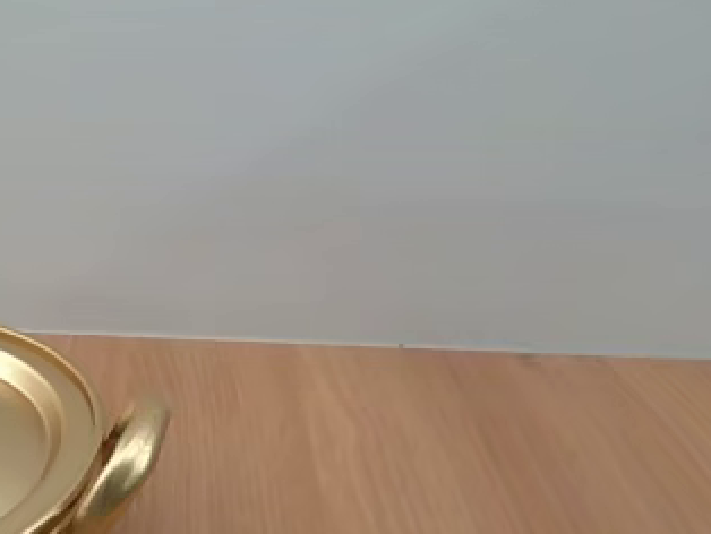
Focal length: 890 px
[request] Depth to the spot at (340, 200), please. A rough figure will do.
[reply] 0.48 meters
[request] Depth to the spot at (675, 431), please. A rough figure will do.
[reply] 0.47 meters
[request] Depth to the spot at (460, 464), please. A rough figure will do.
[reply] 0.41 meters
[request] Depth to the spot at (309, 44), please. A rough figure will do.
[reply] 0.44 meters
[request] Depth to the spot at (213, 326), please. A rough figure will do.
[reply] 0.50 meters
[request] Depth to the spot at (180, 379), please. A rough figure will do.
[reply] 0.45 meters
